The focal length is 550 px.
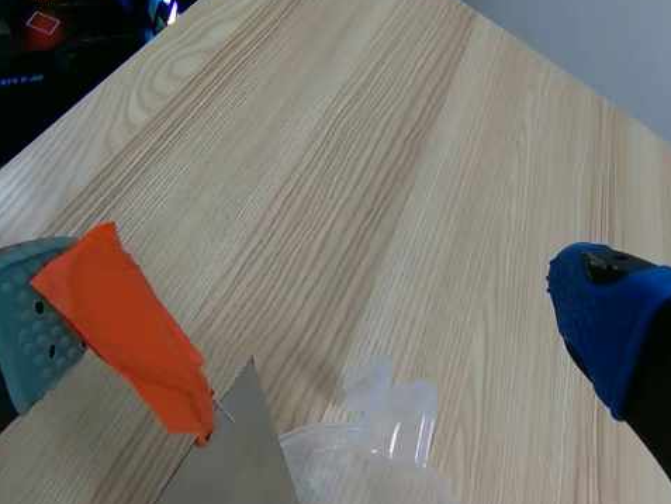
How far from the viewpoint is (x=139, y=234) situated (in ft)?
0.98

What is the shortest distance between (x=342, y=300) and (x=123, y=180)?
139 mm

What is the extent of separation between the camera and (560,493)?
312 mm

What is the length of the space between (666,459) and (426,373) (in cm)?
24.1

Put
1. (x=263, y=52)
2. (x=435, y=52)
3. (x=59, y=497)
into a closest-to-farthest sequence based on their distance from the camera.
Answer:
(x=59, y=497) < (x=263, y=52) < (x=435, y=52)

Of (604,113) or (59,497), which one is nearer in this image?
(59,497)

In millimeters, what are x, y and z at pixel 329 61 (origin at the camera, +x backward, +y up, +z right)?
(-436, 151, -4)

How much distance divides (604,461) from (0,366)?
0.35 m

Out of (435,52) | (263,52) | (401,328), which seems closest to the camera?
(401,328)

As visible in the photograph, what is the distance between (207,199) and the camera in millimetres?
327

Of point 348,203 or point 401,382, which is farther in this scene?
point 348,203

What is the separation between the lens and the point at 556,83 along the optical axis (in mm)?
568

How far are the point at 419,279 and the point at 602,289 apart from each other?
10.37 inches

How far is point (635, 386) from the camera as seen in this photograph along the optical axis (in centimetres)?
8.9

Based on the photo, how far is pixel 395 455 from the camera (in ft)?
0.94

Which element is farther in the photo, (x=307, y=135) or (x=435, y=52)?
(x=435, y=52)

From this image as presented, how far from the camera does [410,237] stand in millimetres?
372

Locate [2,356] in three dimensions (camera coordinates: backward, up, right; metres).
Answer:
(-0.090, -0.017, -0.052)

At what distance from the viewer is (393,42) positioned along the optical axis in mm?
484

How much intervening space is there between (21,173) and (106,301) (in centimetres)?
23.7

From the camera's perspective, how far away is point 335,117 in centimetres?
40.5

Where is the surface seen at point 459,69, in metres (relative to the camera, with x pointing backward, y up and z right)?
(-0.505, 0.170, 0.116)

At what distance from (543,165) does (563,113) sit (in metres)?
0.10
